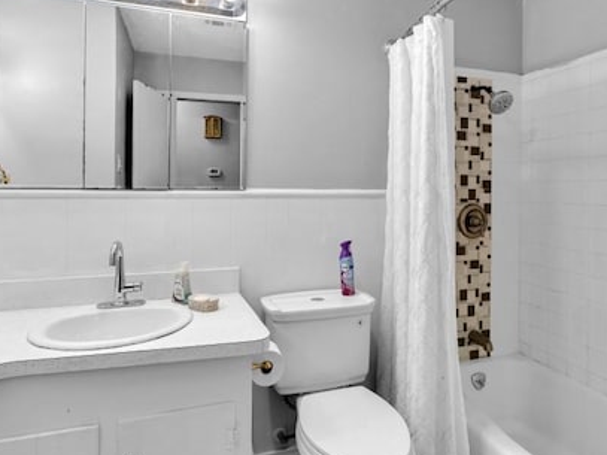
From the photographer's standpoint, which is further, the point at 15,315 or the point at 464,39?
the point at 464,39

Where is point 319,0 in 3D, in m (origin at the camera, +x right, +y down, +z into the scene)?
(0.07, -1.02, 1.97)

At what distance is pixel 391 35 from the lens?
210cm

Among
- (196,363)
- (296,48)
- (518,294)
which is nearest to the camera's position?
(196,363)

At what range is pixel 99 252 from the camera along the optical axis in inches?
69.6

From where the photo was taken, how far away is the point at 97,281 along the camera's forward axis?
5.79ft

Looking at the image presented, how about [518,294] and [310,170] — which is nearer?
[310,170]

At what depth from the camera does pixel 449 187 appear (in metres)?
1.61

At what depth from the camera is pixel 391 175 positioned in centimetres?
190

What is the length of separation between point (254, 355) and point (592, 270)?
1.59 meters

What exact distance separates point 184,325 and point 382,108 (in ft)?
4.30

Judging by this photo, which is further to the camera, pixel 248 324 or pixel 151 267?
pixel 151 267

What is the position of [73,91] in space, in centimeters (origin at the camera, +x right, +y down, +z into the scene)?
(-84, -50, 168)

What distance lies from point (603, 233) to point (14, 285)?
2.37 m

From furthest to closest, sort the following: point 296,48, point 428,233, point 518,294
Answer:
point 518,294, point 296,48, point 428,233

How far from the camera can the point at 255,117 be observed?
1.93m

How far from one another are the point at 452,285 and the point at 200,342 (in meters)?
0.90

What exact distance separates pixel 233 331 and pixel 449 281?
0.78 m

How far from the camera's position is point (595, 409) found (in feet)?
6.50

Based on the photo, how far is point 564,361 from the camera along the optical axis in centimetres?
219

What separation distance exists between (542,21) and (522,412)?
2.00m

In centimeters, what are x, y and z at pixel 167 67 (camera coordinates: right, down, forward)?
(-54, -64, 180)

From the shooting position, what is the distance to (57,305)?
1.73 metres
